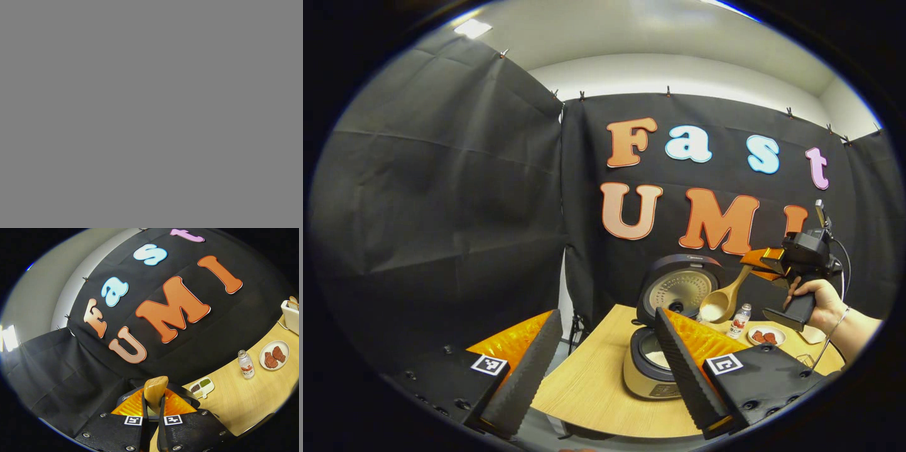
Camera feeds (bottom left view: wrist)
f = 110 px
Query: Which object lies further away from the lens, the small sectioned dish at <202, 387> or point <79, 340>? Answer in a sentence.
Result: Of the two, the small sectioned dish at <202, 387> and point <79, 340>, the farther is point <79, 340>.
Query: How distant is point <164, 411> from the small sectioned dish at <202, 387>? Answer in a sentence.
Result: Measured point to point, the small sectioned dish at <202, 387> and point <164, 411> are 58.9 cm apart.
Query: the depth at point <187, 326>? Answer in a sentence.
Result: In camera coordinates, point <187, 326> has a depth of 56.7 cm.
Query: How far is point <169, 288> from point <188, 375>? Answer in a sentence.
Result: The estimated distance from point <188, 375> to point <169, 288> is 69.7 cm.
Query: Compute the norm of the vector from point <187, 326> to point <211, 408>. Answer in a sentence.
Result: The vector from point <187, 326> to point <211, 408> has a length of 53.5 cm.
Query: So how far away from us is point <211, 408> in this picture? Answer in a sentence.
Result: Point <211, 408> is at a depth of 33.0 cm.
Query: Check if point <164, 411> is closer to camera than point <188, 375>. (Y/N)
Result: Y
